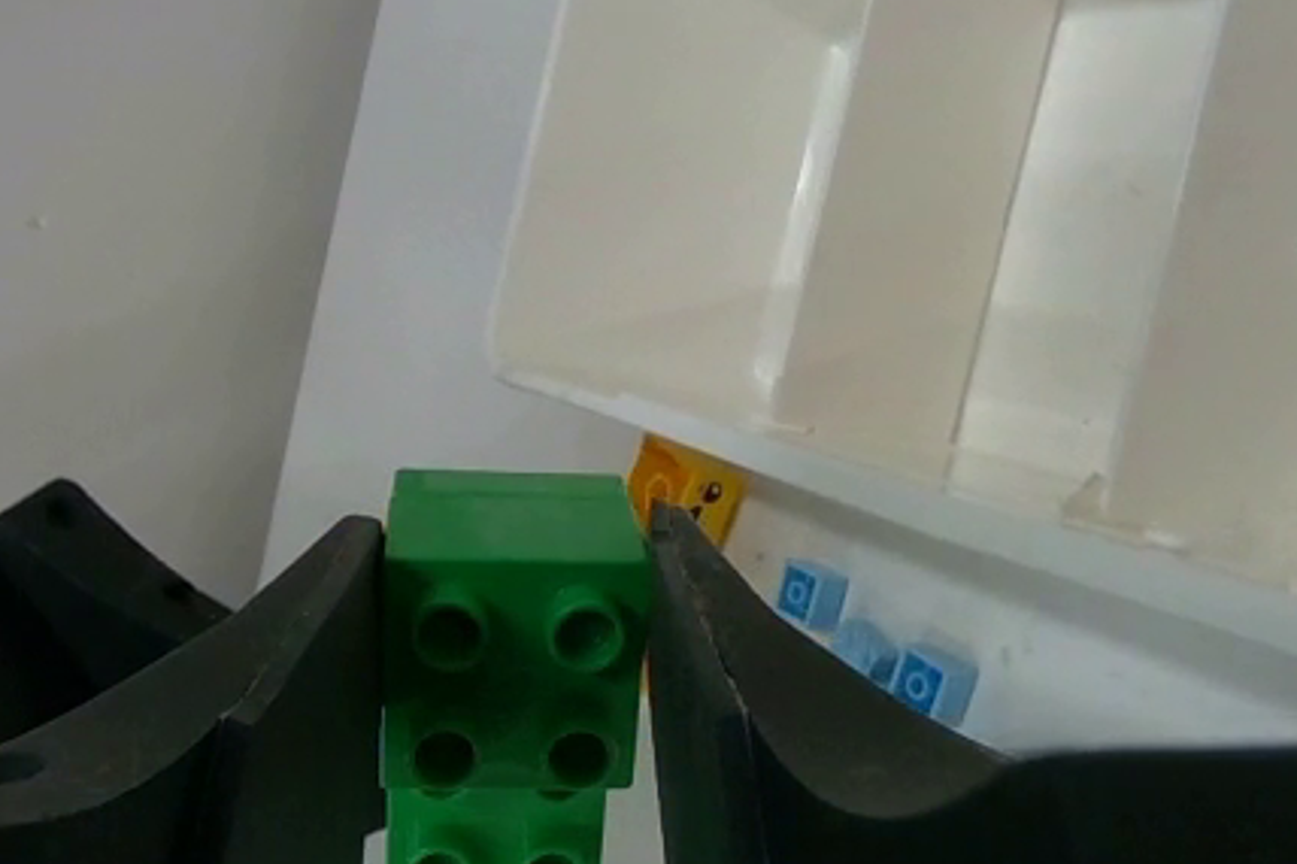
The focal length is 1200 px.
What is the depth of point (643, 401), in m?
0.268
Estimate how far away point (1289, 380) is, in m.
0.218
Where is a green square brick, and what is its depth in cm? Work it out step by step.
Position in the image: (516, 589)
Edges: (511, 786), (519, 474)
Apparent size = √((519 - 511)² + (786 - 474)²) = 312 px
Actual size ≈ 3.9 cm
Distance from the camera = focal length × actual size / apparent size = 1200 × 3.9 / 312 = 15.0 cm
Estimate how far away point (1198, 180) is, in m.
0.194
